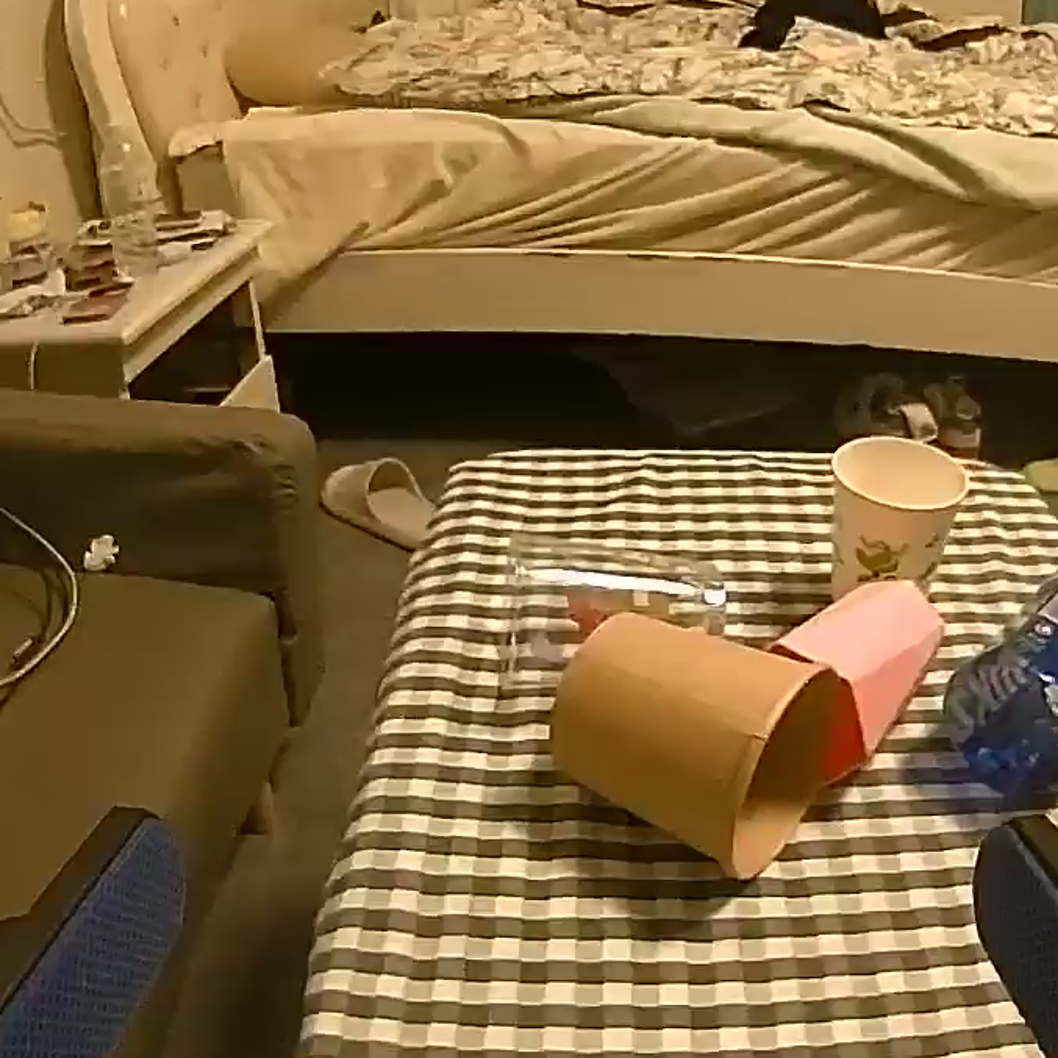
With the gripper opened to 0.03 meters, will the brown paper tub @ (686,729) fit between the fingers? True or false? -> false
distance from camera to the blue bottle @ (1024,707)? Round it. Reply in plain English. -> The depth is 0.36 meters.
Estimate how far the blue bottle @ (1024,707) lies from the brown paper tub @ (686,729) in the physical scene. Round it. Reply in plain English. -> I'd say 0.15 meters.
